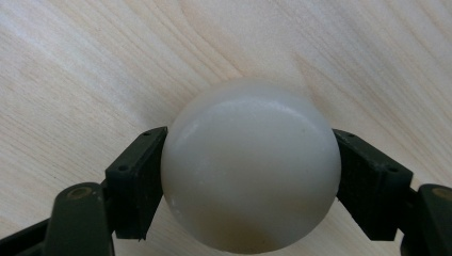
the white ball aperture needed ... 62 mm
